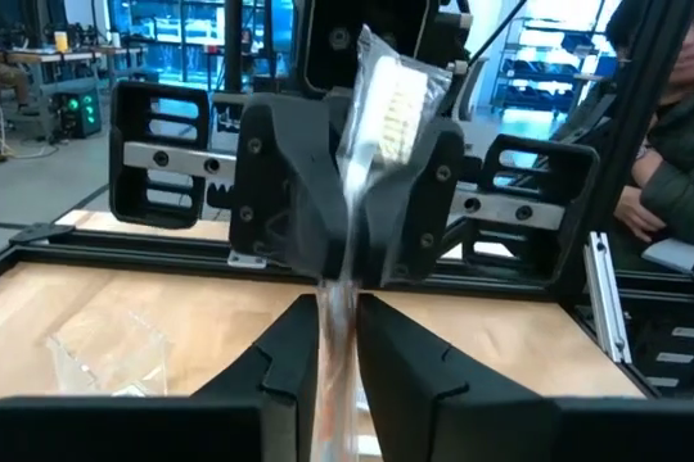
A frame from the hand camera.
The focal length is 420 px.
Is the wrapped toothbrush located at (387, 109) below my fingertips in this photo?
no

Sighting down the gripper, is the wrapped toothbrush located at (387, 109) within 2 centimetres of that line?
no

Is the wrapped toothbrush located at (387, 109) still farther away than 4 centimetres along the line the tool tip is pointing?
no

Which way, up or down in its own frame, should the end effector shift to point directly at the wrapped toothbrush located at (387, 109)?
up

